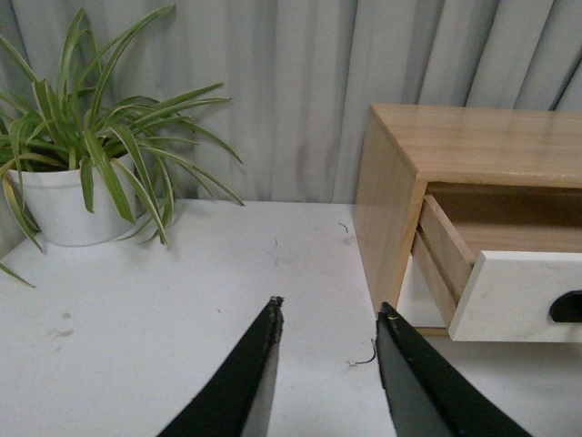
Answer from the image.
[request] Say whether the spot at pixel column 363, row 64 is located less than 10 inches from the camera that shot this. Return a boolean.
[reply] false
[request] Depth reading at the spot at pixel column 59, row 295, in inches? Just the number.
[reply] 18.6
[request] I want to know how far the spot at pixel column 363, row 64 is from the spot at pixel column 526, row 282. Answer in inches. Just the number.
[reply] 16.6
